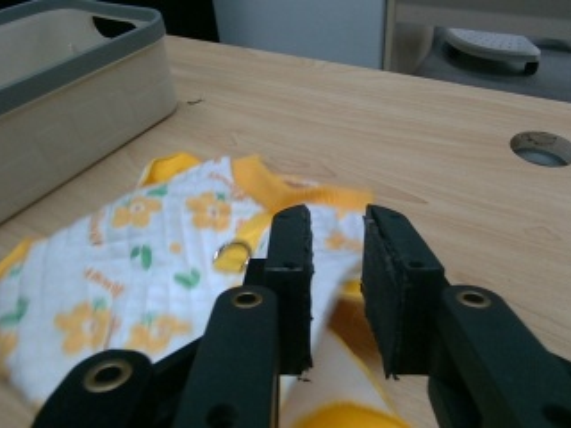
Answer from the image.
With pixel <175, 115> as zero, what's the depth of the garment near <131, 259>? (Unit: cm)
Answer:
-17.0 centimetres
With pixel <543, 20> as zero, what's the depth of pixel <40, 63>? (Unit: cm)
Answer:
-63.9 centimetres
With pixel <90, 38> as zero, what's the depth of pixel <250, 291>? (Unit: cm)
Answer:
-36.7 centimetres
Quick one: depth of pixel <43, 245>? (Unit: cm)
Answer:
23.6 centimetres
